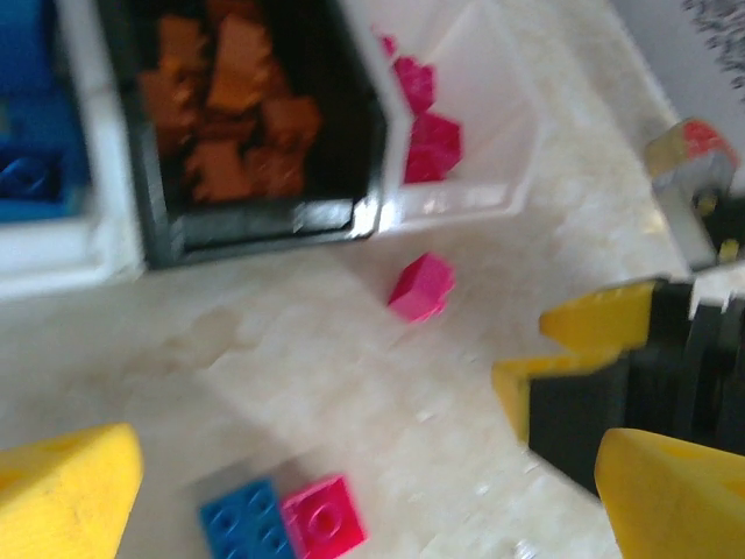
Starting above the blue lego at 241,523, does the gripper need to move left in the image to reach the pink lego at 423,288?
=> No
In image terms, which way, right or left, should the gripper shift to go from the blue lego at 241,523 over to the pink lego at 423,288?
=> Right
